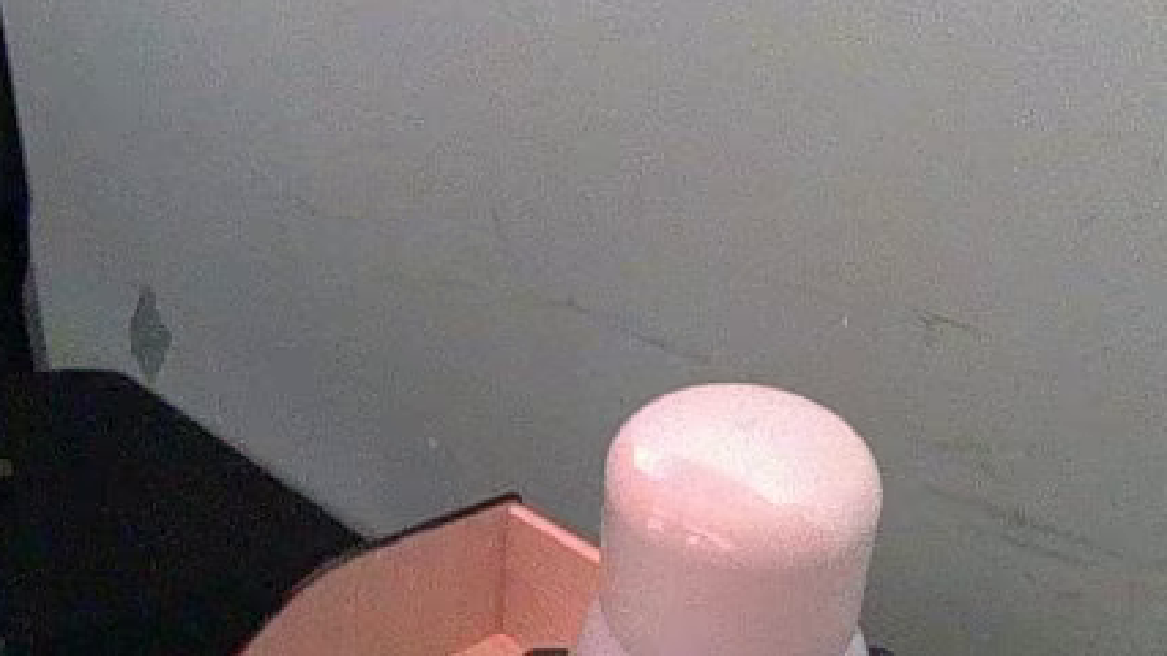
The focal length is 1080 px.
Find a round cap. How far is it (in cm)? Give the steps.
Location: (739, 487)
Edges: (603, 527), (869, 551)
Size in pixels = √((869 − 603)² + (551 − 527)²) = 267 px
Real size ≈ 3.1 cm
Distance from the camera = focal length × real size ÷ size in pixels = 1080 × 3.1 ÷ 267 = 12.5 cm
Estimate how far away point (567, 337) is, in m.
0.501
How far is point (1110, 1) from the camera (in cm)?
30.9
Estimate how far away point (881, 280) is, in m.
0.381
